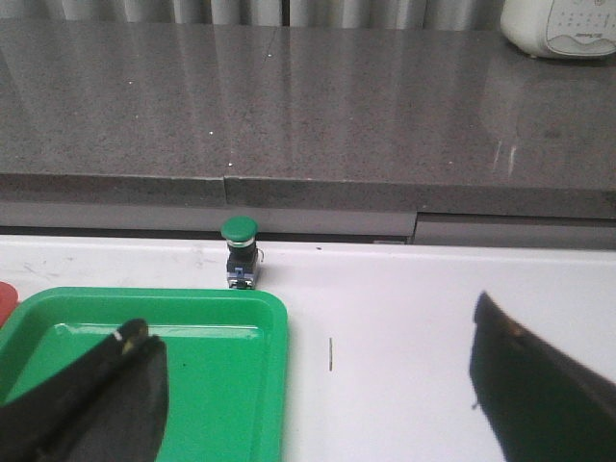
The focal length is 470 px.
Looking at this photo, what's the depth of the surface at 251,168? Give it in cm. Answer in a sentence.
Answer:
From the lens, the surface at 251,168 is about 54.7cm away.
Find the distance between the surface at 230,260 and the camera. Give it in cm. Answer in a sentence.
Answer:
The distance from the camera to the surface at 230,260 is 50.3cm.
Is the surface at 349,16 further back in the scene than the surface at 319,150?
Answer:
Yes.
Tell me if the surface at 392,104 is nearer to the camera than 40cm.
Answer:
No.
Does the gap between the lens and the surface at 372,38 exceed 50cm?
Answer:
Yes.
